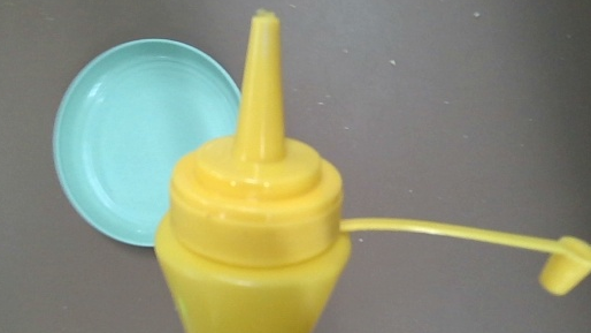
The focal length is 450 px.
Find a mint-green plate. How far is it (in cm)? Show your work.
Location: (151, 98)
Edge pixels: (78, 211), (195, 48)
Size in pixels = √((195 − 78)² + (211 − 48)²) = 201 px
Real size ≈ 19.5 cm
Depth = focal length × real size ÷ size in pixels = 450 × 19.5 ÷ 201 = 43.7 cm
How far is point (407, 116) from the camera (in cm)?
42.5
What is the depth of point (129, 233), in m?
0.439
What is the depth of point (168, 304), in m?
0.456
